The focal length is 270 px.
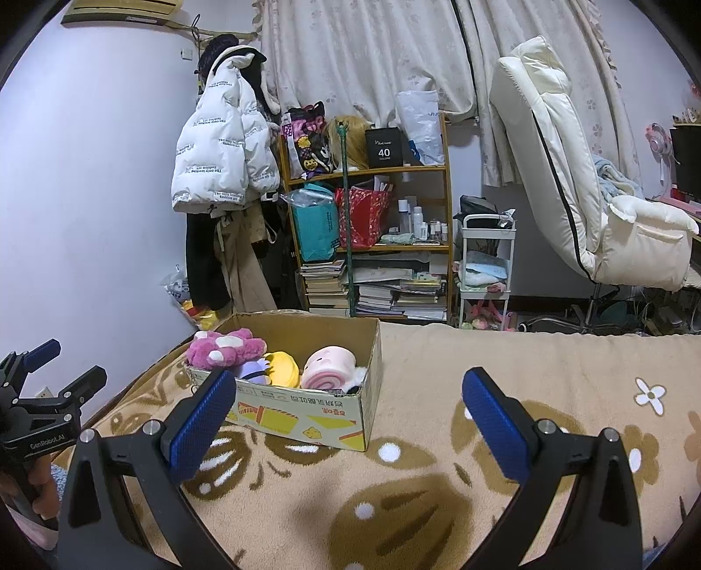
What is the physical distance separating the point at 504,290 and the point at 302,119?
1.023 m

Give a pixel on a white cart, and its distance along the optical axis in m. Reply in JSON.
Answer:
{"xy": [486, 268], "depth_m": 0.935}

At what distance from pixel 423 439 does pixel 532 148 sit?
81.7cm

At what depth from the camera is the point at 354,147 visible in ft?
3.292

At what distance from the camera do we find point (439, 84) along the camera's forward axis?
2.810 ft

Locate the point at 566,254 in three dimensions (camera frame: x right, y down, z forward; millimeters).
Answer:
(657, -110, 619)

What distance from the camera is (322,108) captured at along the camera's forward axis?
94.1 centimetres

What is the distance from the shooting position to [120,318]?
2.898 ft

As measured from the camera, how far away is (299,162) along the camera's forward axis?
3.379 feet

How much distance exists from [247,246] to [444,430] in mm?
1102

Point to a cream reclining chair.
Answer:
(583, 189)

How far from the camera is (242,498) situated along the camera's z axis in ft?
0.765

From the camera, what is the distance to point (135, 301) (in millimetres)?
958

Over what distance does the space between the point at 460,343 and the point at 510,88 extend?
0.742 meters

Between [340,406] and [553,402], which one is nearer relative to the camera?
[340,406]

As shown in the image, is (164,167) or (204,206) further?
(164,167)

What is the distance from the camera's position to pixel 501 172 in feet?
3.128

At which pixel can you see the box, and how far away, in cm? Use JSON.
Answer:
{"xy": [307, 421], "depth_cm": 28.1}

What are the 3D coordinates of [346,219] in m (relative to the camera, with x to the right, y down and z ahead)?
(-0.011, -0.279, 1.031)

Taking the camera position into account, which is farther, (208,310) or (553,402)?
(208,310)

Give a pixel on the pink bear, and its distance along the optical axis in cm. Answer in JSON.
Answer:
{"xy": [224, 353], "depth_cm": 31.1}
